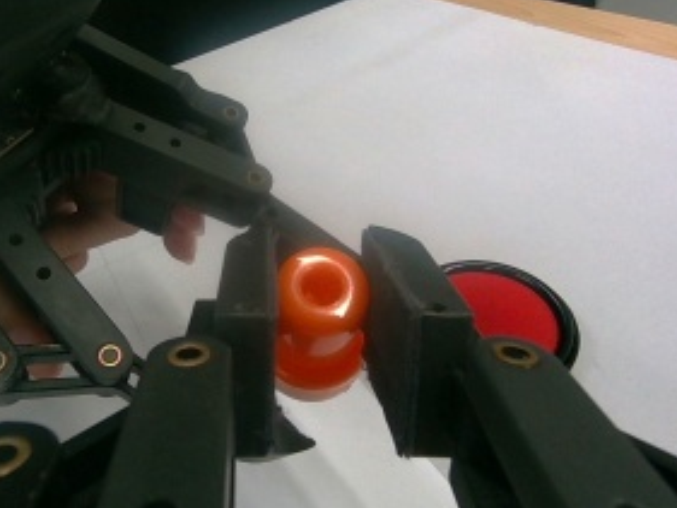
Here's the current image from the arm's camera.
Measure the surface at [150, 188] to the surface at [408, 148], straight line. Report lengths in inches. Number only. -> 8.8
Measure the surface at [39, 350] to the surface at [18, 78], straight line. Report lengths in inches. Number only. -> 2.4
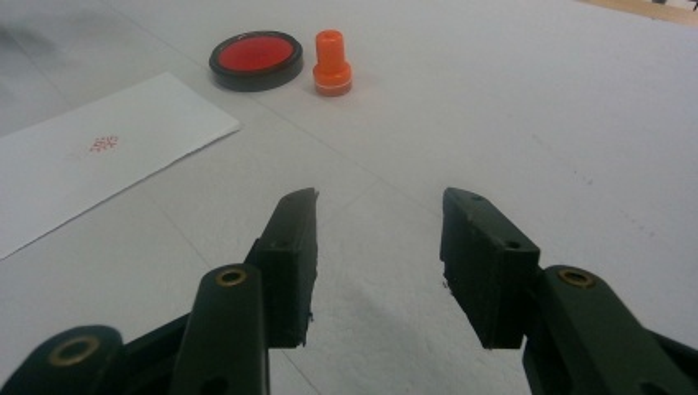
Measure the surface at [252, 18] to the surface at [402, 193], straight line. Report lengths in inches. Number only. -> 10.1
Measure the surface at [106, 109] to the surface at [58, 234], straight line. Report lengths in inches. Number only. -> 4.3
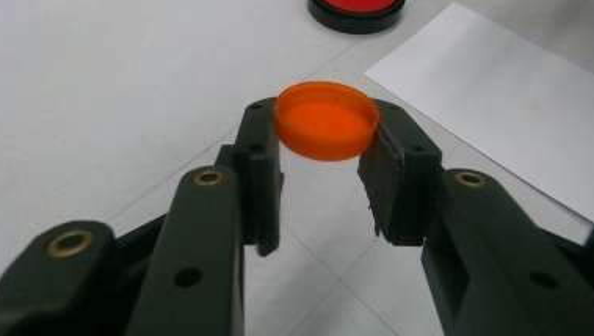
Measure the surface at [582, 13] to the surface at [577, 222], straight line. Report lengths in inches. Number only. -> 7.2
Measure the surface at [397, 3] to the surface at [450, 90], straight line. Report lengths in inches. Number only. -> 2.9
